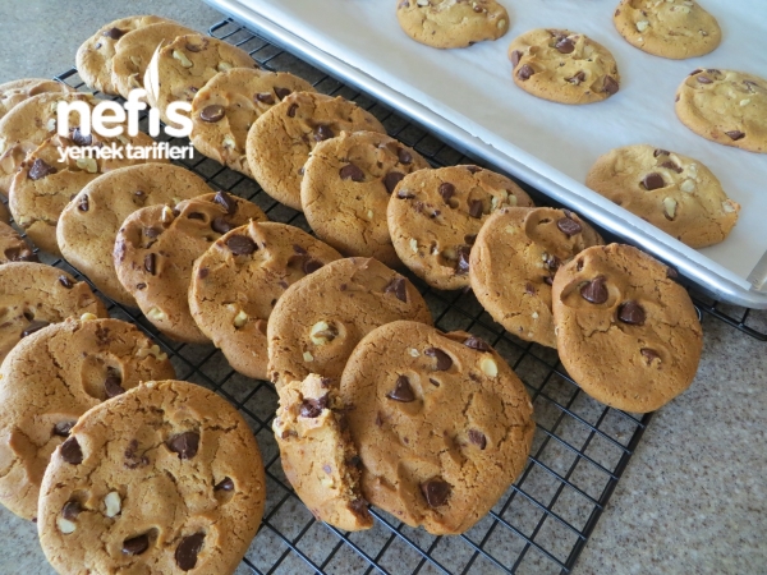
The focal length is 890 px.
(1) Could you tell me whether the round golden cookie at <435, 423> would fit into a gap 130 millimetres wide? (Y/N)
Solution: Y.
